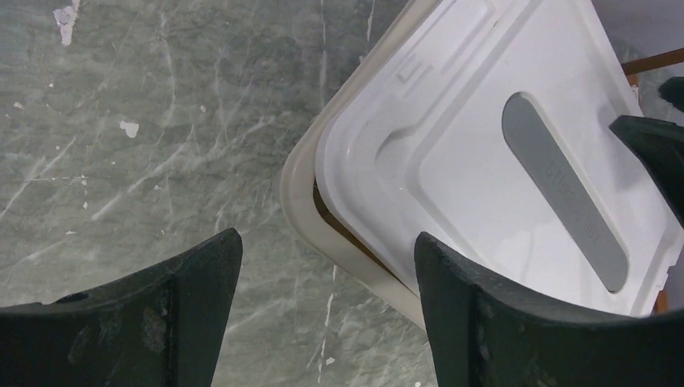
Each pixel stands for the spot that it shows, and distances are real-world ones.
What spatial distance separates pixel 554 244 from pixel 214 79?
26.7cm

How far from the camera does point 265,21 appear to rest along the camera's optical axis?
29.0 cm

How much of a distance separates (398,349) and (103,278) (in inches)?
10.75

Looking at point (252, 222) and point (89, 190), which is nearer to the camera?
point (89, 190)

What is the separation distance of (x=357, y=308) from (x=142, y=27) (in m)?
0.295

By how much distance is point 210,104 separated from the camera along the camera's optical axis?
0.900ft

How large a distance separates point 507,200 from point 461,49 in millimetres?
82

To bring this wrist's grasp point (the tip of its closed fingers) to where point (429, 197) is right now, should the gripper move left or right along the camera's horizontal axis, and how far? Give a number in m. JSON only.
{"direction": "right", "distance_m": 0.048}

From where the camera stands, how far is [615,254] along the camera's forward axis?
0.235 meters

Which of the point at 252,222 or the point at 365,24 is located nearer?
the point at 252,222

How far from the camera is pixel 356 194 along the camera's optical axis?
0.150 m

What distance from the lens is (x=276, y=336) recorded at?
0.302 meters

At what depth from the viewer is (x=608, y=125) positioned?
0.223 meters

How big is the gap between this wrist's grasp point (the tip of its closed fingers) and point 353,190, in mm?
23

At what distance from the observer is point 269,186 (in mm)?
296

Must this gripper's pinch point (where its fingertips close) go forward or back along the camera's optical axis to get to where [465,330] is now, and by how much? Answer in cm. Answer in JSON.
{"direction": "back", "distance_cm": 6.1}

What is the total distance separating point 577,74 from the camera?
0.680 ft

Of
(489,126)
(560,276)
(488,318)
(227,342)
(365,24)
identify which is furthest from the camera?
(365,24)

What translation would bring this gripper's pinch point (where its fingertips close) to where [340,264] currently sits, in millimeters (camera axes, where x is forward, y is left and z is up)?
(16, -6, -15)

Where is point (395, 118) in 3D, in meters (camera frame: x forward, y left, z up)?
(0.157, -0.025, 0.035)

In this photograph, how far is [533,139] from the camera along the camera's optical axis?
194 mm

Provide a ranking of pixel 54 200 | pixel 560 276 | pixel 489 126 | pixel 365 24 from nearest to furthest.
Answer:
pixel 489 126 < pixel 560 276 < pixel 54 200 < pixel 365 24

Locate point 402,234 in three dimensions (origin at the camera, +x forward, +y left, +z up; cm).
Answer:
(15.9, -2.8, -1.8)

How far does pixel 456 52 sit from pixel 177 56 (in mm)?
207

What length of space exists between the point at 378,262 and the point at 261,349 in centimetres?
18.2

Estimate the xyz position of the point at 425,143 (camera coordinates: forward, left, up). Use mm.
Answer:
(163, -40, 25)

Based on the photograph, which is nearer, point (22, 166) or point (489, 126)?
point (489, 126)
